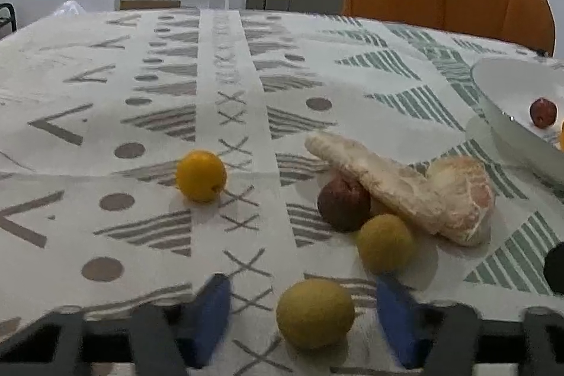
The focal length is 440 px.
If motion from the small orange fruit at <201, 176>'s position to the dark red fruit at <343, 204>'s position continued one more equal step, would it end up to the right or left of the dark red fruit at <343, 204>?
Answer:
right
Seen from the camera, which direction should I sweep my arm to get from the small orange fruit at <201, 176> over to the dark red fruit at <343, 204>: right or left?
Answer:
right
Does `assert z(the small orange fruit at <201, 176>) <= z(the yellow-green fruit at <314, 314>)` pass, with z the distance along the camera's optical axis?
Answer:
no
